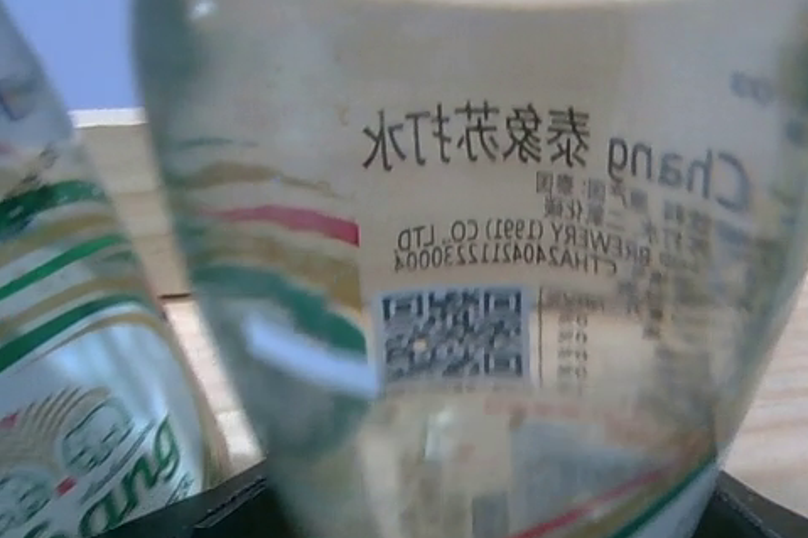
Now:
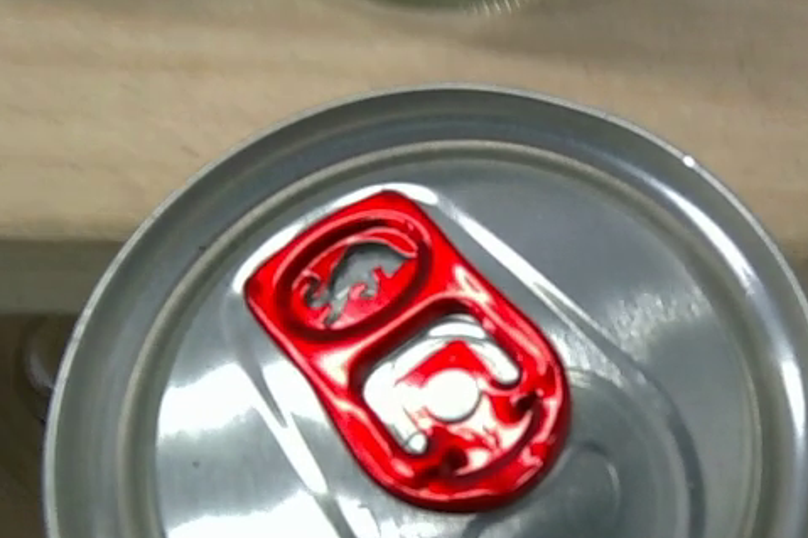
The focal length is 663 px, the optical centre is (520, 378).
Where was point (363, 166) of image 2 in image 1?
out of view
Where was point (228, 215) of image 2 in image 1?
out of view
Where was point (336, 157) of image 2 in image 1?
out of view
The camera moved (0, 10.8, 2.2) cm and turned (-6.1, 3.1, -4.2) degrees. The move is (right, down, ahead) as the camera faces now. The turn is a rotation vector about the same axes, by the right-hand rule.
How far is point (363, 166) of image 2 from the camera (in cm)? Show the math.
In image 1: out of view, so can't triangulate
Estimated depth: about 7.8 cm
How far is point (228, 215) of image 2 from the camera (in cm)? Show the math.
In image 1: out of view, so can't triangulate
Estimated depth: about 7.4 cm
